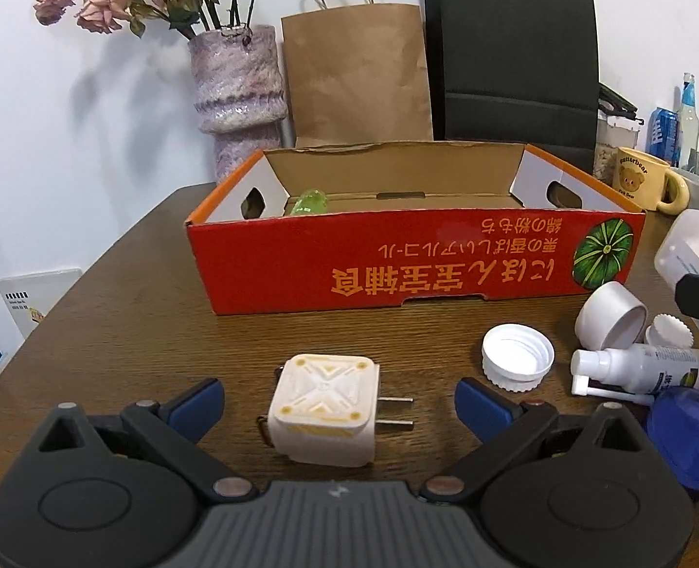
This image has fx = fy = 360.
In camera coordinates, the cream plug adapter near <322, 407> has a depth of 13.5 cm.
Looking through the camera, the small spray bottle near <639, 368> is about 14.3 cm away.
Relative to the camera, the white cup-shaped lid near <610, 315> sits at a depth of 16.1 cm.
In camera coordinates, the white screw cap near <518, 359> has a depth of 17.1 cm.
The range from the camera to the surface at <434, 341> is 21.2 cm.
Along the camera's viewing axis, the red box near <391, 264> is 22.1 cm out.
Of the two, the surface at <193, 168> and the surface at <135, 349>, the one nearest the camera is the surface at <135, 349>.
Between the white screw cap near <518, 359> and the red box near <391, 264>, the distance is 9.4 cm.
